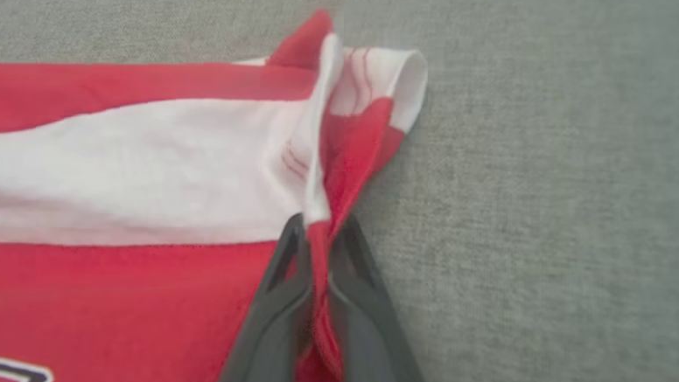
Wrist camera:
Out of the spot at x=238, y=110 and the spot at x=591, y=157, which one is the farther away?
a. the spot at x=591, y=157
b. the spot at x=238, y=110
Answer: b
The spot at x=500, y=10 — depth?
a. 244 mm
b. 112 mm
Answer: b
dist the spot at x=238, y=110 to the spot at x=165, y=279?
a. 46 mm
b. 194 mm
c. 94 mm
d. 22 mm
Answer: a
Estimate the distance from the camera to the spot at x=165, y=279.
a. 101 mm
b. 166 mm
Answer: a
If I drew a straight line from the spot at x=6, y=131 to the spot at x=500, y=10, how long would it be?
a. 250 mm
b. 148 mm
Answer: b
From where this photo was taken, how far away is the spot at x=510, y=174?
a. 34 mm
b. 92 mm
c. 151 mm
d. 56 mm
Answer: b
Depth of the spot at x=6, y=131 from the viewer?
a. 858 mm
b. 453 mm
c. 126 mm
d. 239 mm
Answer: c
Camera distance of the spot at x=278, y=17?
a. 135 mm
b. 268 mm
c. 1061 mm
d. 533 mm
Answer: a
